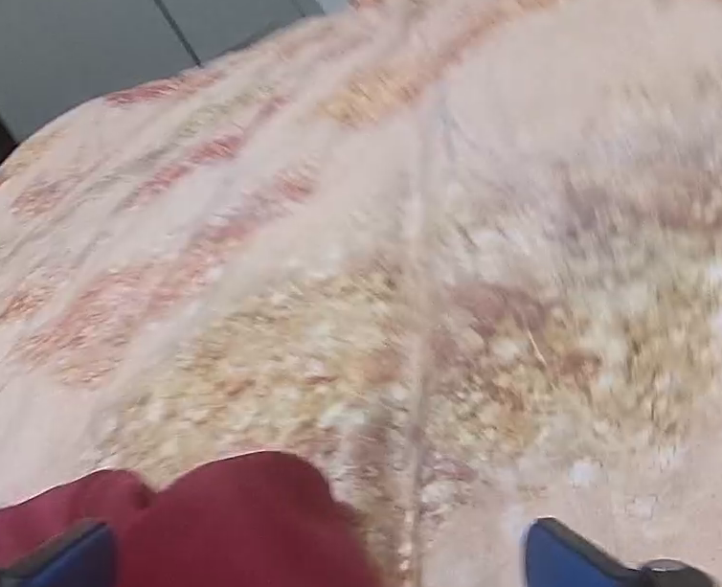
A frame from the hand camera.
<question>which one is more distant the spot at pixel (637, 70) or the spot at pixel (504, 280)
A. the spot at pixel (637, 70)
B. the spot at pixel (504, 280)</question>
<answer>A</answer>
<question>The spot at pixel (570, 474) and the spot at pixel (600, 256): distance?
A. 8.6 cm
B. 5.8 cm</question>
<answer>A</answer>
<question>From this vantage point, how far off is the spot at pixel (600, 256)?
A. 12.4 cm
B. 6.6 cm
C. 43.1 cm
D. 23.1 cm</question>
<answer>D</answer>
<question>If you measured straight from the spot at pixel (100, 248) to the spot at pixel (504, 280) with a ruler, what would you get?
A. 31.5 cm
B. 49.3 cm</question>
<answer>B</answer>
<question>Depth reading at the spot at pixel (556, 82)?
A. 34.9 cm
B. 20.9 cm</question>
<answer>A</answer>
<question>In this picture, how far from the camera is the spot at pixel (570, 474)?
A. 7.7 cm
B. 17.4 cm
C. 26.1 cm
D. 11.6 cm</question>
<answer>B</answer>
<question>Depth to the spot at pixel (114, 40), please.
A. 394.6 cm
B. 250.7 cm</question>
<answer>B</answer>
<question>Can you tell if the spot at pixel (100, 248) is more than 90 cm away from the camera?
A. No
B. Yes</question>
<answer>A</answer>
